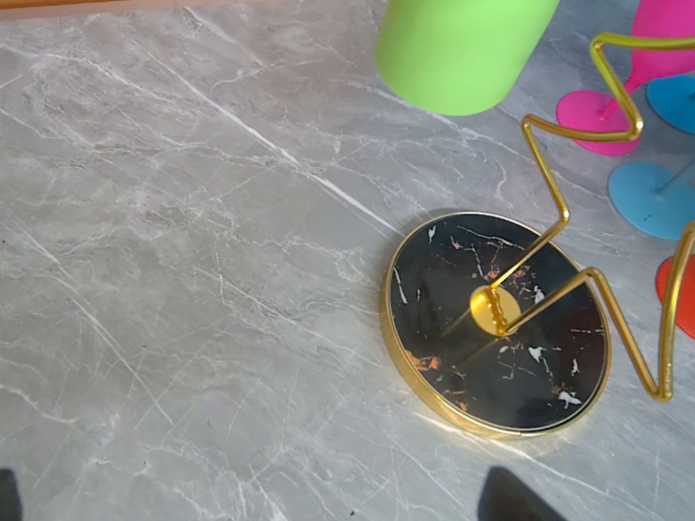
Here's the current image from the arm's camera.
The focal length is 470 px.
Operator: How far is the surface at 323,330 from where the picture was taken?
Robot: 357mm
Operator: At what distance from the camera does the surface at 219,134 appear?
Robot: 416mm
Operator: What's the depth to the surface at 30,495?
Robot: 273mm
Operator: need distance the surface at 238,226 to the surface at 219,134
Robot: 95mm
